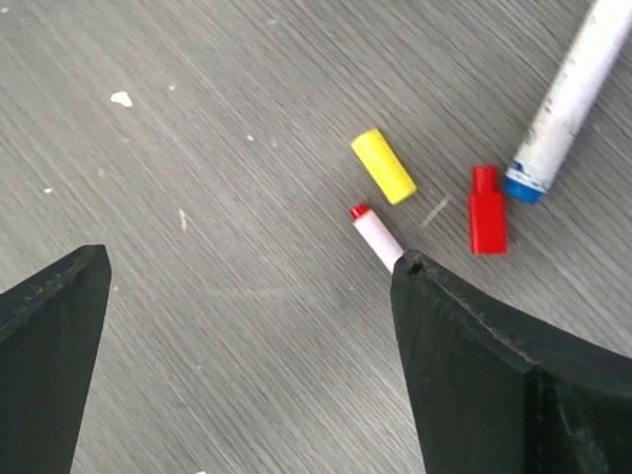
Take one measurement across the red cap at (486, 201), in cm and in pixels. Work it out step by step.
True size ≈ 3.3 cm
Edge pixels: (484, 167), (489, 254)
Size in pixels = √((489 - 484)² + (254 - 167)²) = 87 px
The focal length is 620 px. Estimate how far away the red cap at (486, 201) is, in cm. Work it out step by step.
Distance from the camera = focal length · true size / size in pixels = 620 · 3.3 / 87 = 23.5 cm
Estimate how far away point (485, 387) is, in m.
0.089
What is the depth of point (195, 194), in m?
0.287
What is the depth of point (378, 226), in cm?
25.2
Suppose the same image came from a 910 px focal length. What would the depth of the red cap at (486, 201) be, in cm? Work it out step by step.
Distance from the camera = focal length · true size / size in pixels = 910 · 3.3 / 87 = 34.5 cm
